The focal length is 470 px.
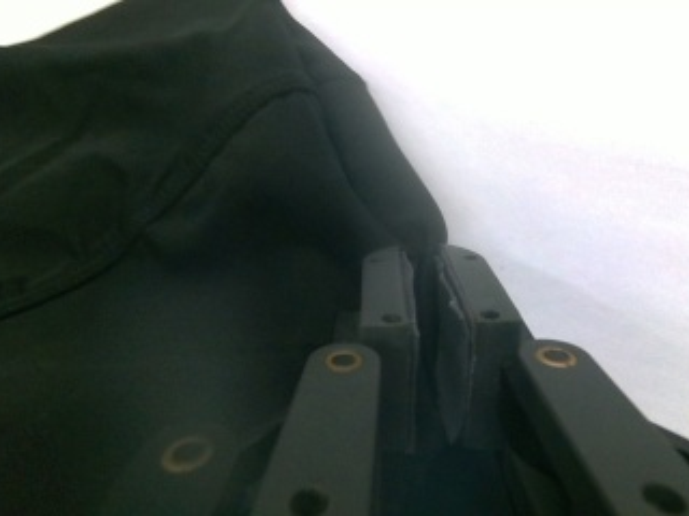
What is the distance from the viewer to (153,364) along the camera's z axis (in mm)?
115

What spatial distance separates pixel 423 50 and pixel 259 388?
136mm

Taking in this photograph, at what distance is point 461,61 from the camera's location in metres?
0.169

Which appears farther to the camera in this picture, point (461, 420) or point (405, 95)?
point (405, 95)

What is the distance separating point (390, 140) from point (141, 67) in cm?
10.1

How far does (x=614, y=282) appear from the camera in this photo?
12.3 centimetres

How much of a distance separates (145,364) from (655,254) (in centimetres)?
13.8

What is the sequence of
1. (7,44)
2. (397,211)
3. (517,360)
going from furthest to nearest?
(7,44) → (397,211) → (517,360)

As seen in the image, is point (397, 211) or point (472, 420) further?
point (397, 211)

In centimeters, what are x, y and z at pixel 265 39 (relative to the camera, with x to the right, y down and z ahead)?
(-2.8, -7.9, 17.0)

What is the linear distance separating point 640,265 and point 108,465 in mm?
140

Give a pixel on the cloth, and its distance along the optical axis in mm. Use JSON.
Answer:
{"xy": [138, 216], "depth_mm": 143}

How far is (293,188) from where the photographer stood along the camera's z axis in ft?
0.428

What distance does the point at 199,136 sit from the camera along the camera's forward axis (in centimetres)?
15.6

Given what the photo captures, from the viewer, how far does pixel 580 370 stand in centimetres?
6.2

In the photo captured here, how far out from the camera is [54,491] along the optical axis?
0.330 feet

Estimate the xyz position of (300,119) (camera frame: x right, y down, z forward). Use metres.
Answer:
(-0.013, -0.043, 0.146)

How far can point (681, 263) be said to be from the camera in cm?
12.3
